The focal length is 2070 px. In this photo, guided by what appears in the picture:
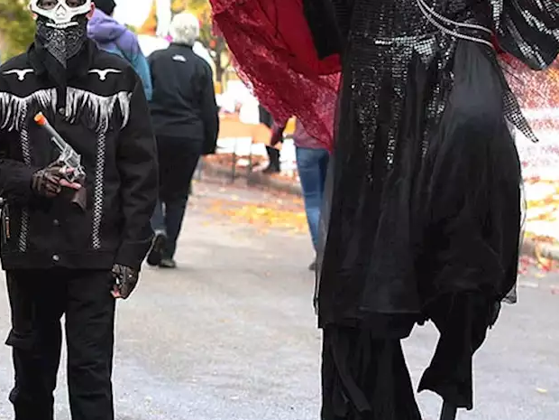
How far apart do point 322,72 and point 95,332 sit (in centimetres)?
129

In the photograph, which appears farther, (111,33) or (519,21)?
(111,33)

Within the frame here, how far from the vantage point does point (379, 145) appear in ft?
21.9

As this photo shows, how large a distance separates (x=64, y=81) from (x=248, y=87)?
878 mm

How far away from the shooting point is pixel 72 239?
6511 millimetres

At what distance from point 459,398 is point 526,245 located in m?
11.4

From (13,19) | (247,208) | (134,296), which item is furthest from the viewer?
(13,19)

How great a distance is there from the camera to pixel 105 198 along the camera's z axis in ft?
21.5

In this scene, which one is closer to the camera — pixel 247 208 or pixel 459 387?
pixel 459 387

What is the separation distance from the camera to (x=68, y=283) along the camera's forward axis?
662 centimetres

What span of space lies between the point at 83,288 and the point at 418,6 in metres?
1.40

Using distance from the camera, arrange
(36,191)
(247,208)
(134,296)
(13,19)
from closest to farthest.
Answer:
(36,191) → (134,296) → (247,208) → (13,19)

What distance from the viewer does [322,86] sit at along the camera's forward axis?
23.8 feet

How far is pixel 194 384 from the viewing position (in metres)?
9.87

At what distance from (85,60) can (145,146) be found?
34 centimetres

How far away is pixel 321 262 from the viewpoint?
22.3ft

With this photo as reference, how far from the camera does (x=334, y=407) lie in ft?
22.2

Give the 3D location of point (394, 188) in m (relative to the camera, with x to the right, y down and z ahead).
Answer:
(0.37, -0.07, 6.61)

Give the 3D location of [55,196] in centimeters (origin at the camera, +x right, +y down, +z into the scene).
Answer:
(-70, -4, 646)

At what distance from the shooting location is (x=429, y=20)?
21.6 feet

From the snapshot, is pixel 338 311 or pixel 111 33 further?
pixel 111 33

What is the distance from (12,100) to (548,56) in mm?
1781

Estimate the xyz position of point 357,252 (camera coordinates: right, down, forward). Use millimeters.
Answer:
(250, 136, 6667)
